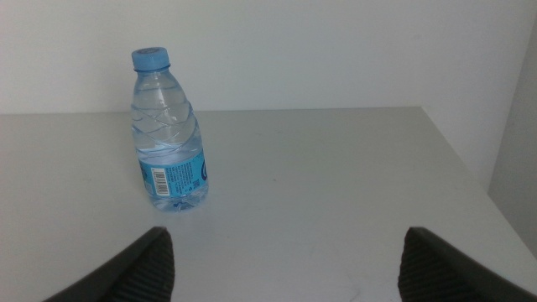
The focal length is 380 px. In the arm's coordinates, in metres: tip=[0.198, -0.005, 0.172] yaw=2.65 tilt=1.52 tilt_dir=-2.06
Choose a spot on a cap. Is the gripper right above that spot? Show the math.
Cap: at (149, 58)
Spot straight below the gripper: below the picture
Gap right in the picture ≈ -0.109 m
Gap up in the picture ≈ 0.241 m
Picture right, in the arm's axes = (cos(yaw), sin(yaw)) = (cos(2.65), sin(2.65)) = (-0.882, 0.472)
Picture up, in the arm's axes = (-sin(yaw), cos(yaw)) = (-0.472, -0.882)
Move = gap right · picture right + gap up · picture up = -0.109 · (-0.882, 0.472) + 0.241 · (-0.472, -0.882) = (-0.018, -0.264) m
Goal = tip + move = (0.198, -0.005) + (-0.018, -0.264) = (0.180, -0.269) m
Length of the move = √((-0.018)² + (-0.264)²) = 0.265 m
Lined up (within 0.02 m)? 0.265 ≥ 0.02, so no
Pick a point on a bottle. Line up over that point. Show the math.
Bottle: at (166, 134)
Spot straight below the gripper: below the picture
Gap right in the picture ≈ -0.107 m
Gap up in the picture ≈ 0.244 m
Picture right, in the arm's axes = (cos(yaw), sin(yaw)) = (cos(2.65), sin(2.65)) = (-0.882, 0.472)
Picture up, in the arm's axes = (-sin(yaw), cos(yaw)) = (-0.472, -0.882)
Move = gap right · picture right + gap up · picture up = -0.107 · (-0.882, 0.472) + 0.244 · (-0.472, -0.882) = (-0.021, -0.266) m
Goal = tip + move = (0.198, -0.005) + (-0.021, -0.266) = (0.177, -0.271) m
Length of the move = √((-0.021)² + (-0.266)²) = 0.267 m
Lined up before moving (within 0.02 m)? 0.267 ≥ 0.02, so no
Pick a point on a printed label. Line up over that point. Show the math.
Printed label: at (172, 180)
Spot straight below the gripper: below the picture
Gap right in the picture ≈ -0.110 m
Gap up in the picture ≈ 0.245 m
Picture right, in the arm's axes = (cos(yaw), sin(yaw)) = (cos(2.65), sin(2.65)) = (-0.882, 0.472)
Picture up, in the arm's axes = (-sin(yaw), cos(yaw)) = (-0.472, -0.882)
Move = gap right · picture right + gap up · picture up = -0.110 · (-0.882, 0.472) + 0.245 · (-0.472, -0.882) = (-0.019, -0.268) m
Goal = tip + move = (0.198, -0.005) + (-0.019, -0.268) = (0.179, -0.273) m
Length of the move = √((-0.019)² + (-0.268)²) = 0.269 m
Lined up before moving (within 0.02 m)? 0.269 ≥ 0.02, so no
